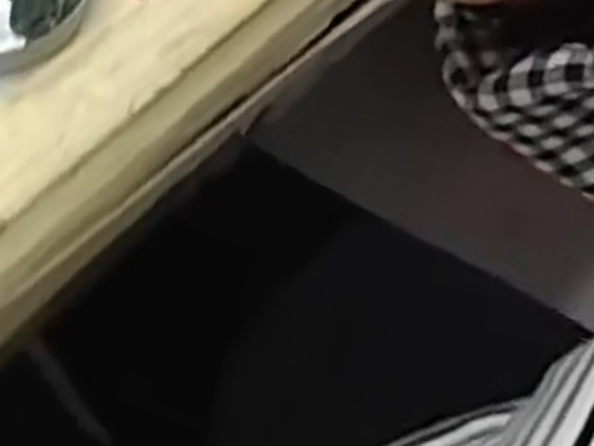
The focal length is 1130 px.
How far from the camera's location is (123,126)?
0.369 m

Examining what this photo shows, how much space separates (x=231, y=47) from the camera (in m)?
0.398

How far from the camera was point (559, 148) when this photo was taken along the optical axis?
1.061 ft

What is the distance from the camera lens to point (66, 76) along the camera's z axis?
0.379 meters

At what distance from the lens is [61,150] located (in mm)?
364

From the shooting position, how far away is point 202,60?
395 mm

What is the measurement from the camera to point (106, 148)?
14.55 inches
